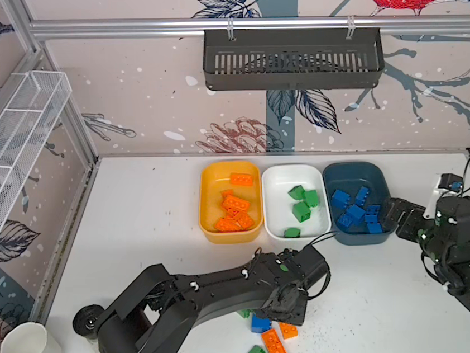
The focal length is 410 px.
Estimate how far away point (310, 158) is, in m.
1.263
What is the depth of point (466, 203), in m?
0.662
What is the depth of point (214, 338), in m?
0.886
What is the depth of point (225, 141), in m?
1.248
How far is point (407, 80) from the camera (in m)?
1.097
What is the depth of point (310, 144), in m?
1.251
